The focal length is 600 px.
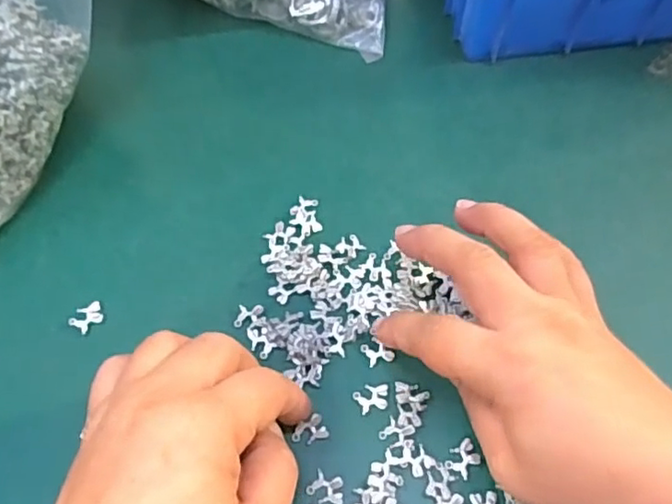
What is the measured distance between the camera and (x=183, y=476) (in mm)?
187

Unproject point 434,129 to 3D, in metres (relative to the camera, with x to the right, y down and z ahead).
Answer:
(0.058, -0.072, 0.354)

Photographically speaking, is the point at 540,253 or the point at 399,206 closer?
the point at 540,253

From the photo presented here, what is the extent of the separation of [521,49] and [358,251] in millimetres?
170

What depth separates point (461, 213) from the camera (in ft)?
0.885

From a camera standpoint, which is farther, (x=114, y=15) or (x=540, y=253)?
(x=114, y=15)

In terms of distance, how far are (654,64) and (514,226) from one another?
0.205 metres

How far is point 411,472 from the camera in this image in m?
0.258

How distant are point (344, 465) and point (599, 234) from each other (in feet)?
0.587

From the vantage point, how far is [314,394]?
0.277m

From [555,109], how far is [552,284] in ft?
0.524

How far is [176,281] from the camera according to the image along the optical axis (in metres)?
0.308

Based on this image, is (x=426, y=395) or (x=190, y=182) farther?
(x=190, y=182)

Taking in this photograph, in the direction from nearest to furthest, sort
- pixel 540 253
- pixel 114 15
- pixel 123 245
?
1. pixel 540 253
2. pixel 123 245
3. pixel 114 15

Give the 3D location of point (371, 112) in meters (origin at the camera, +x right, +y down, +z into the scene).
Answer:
(0.021, -0.083, 0.360)

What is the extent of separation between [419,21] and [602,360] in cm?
26.7

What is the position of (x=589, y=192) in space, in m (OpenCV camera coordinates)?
(0.140, -0.033, 0.329)

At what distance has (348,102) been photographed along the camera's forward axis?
0.364 meters

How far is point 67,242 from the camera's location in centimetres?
31.9

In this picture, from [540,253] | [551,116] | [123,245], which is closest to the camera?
[540,253]

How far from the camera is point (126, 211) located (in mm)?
328

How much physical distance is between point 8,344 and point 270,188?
0.151 meters

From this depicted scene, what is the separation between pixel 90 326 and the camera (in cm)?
29.4
